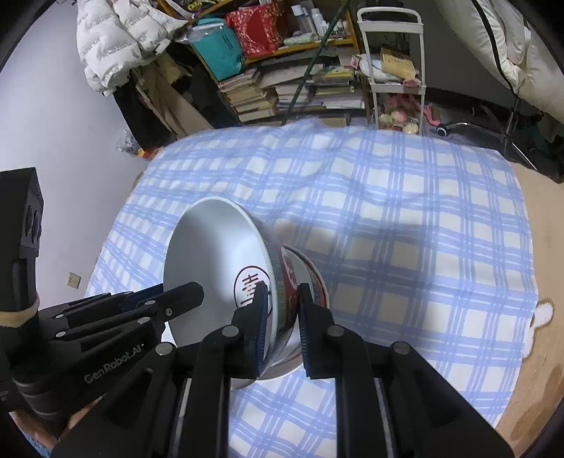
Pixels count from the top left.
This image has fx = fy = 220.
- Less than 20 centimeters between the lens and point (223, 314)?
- Yes.
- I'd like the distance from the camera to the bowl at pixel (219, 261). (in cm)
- 16.3 centimeters.
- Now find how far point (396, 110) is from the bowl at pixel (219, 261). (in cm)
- 92.5 centimeters.
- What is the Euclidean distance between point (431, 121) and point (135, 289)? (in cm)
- 122.1 centimeters.
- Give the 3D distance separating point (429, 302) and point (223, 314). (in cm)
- 19.4 centimeters.
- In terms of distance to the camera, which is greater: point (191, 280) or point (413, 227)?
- Point (413, 227).
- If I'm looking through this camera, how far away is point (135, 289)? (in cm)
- 32.7 centimeters.
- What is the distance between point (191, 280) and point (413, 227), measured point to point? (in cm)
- 23.0 centimeters.
